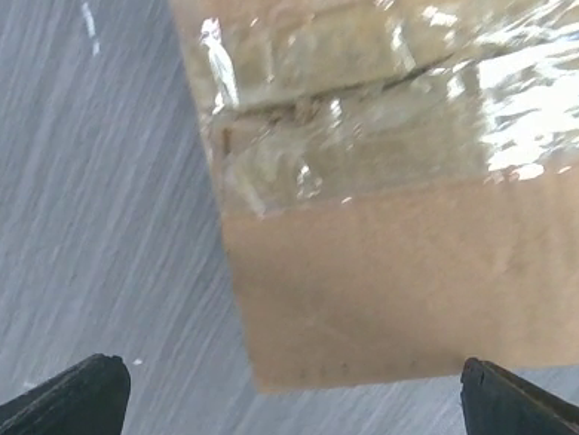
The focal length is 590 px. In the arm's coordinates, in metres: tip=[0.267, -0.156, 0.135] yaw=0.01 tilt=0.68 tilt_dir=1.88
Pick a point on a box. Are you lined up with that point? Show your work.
Box: pixel (487, 149)
Where the gripper would land if lowered straight down: (308, 346)
Offset right in the image ≈ 0.046 m
Offset up in the image ≈ 0.055 m
Image right, in the arm's axes = (cos(yaw), sin(yaw)) = (cos(0.01), sin(0.01)) = (1.000, 0.010)
Image up, in the arm's axes = (-sin(yaw), cos(yaw)) = (-0.010, 1.000)
Move = offset right × image right + offset up × image up = 0.046 × (1.000, 0.010) + 0.055 × (-0.010, 1.000) = (0.045, 0.055) m
New position = tip + move = (0.267, -0.156) + (0.045, 0.055) = (0.312, -0.101) m
Distance to move = √(0.045² + 0.055²) = 0.071 m
Lined up (within 0.02 m)? 0.071 ≥ 0.02, so no
